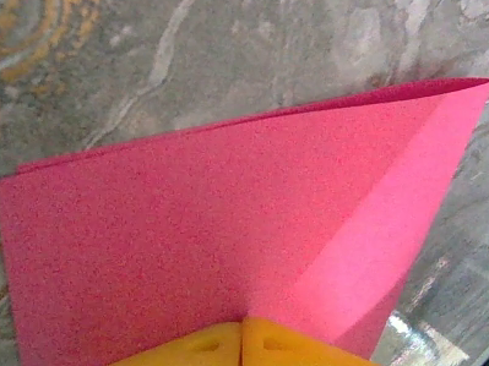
<question>What movement along the gripper's own three axes takes its tips to the paper located at (200,227)?
a. 1cm to the left, 3cm down, 1cm back b. 1cm to the left, 3cm up, 1cm back</question>
<answer>b. 1cm to the left, 3cm up, 1cm back</answer>
